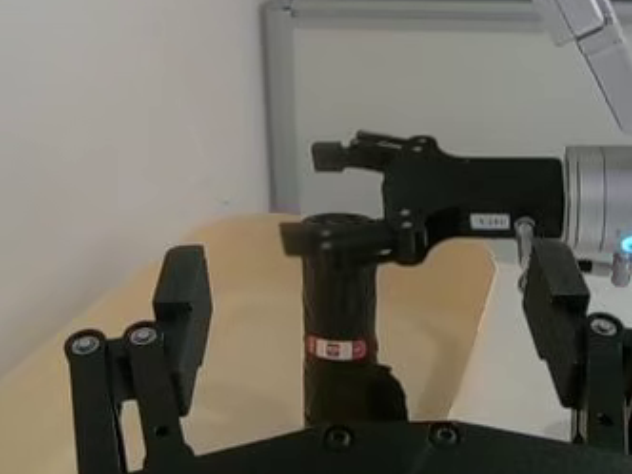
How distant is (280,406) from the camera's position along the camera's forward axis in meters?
0.595

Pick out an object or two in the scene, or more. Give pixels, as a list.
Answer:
- garbage bag [341, 370]

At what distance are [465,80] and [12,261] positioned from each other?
21.10 inches

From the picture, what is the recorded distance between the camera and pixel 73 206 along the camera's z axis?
59.5cm

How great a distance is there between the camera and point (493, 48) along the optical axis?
830mm

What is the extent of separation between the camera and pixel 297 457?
12.4 cm

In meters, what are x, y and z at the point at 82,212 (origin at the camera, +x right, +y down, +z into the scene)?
(-0.185, -0.020, 0.607)

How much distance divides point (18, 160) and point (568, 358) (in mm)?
458

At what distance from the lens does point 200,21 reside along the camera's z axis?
2.471 feet

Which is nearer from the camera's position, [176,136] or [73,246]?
[73,246]

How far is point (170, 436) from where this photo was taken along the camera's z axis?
0.146 metres

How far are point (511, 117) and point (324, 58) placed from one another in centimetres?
23.3

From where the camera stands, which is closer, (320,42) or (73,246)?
(73,246)

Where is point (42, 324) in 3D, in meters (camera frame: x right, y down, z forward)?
(-0.204, 0.065, 0.576)

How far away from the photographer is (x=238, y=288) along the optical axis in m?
0.713

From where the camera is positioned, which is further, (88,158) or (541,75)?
(541,75)

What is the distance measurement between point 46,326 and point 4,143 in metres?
0.148

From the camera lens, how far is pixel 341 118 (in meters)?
0.915
